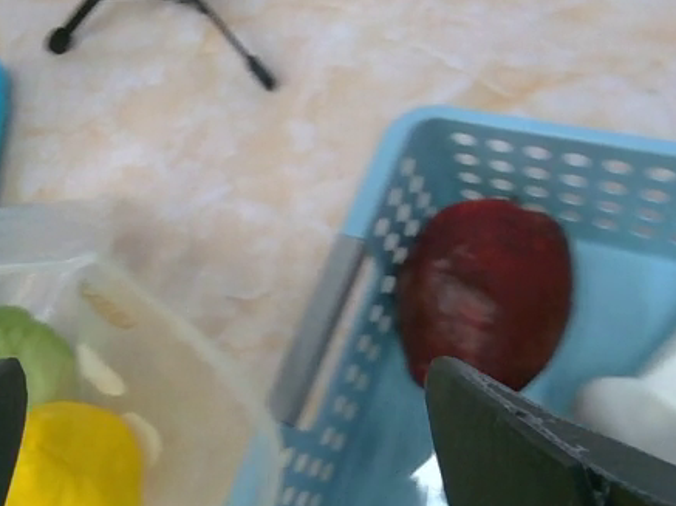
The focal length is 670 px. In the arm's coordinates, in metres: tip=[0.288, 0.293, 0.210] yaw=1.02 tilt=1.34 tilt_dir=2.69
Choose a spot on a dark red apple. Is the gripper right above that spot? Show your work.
Dark red apple: at (481, 294)
Where the gripper would land: (393, 491)
Error right in the image ~ 0.054 m
Error up in the image ~ 0.058 m
Image right, in the arm's axes = (cos(yaw), sin(yaw)) = (cos(1.02), sin(1.02)) = (0.523, 0.852)
Image up, in the arm's axes = (-sin(yaw), cos(yaw)) = (-0.852, 0.523)
Move = error right * image right + error up * image up = 0.054 * (0.523, 0.852) + 0.058 * (-0.852, 0.523) = (-0.021, 0.076) m
Goal = tip + move = (0.288, 0.293) + (-0.021, 0.076) = (0.267, 0.369) m
Distance to move = sqrt((-0.021)**2 + 0.076**2) = 0.079 m
Lined up (within 0.02 m)? 0.079 >= 0.02, so no
